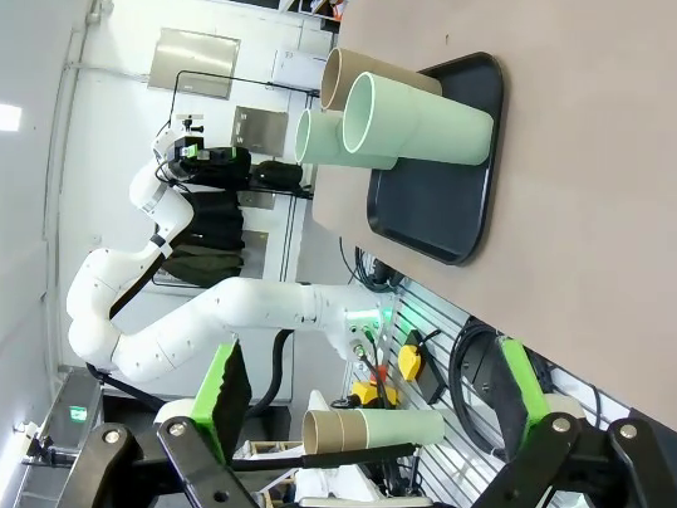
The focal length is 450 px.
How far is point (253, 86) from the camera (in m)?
4.18
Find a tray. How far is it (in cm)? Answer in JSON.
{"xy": [428, 205], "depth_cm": 62.8}
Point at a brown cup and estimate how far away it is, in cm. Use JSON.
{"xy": [346, 66], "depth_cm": 55.1}
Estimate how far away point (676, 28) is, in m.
0.27
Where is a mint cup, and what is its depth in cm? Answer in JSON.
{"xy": [393, 120], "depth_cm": 43.9}
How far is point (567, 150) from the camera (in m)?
0.39
